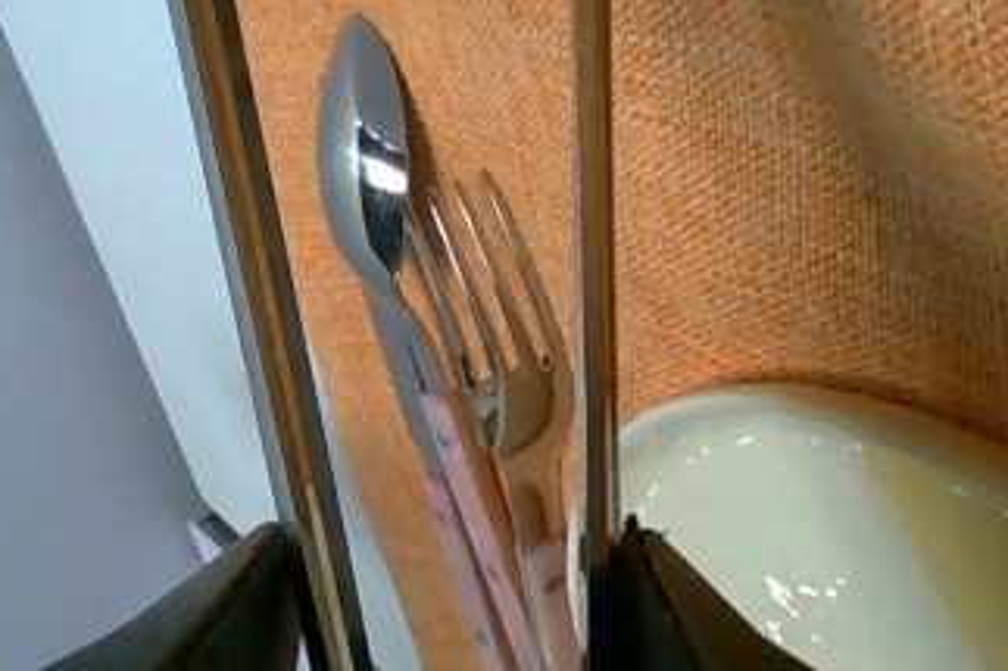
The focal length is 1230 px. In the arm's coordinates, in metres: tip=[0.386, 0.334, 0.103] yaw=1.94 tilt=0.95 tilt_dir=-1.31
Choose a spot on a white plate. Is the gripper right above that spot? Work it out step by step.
White plate: pixel (1000, 613)
Where the gripper would land: (885, 318)
Error right in the picture ≈ 0.035 m
Error up in the picture ≈ -0.033 m
Picture right, in the arm's axes = (cos(yaw), sin(yaw)) = (cos(1.94), sin(1.94)) = (-0.361, 0.933)
Picture up, in the arm's axes = (-sin(yaw), cos(yaw)) = (-0.933, -0.361)
Move = error right · picture right + error up · picture up = 0.035 · (-0.361, 0.933) + (-0.033) · (-0.933, -0.361) = (0.018, 0.045) m
Goal = tip + move = (0.386, 0.334) + (0.018, 0.045) = (0.404, 0.379) m
Length of the move = √(0.018² + 0.045²) = 0.048 m
Lined up (within 0.02 m)? 0.048 ≥ 0.02, so no
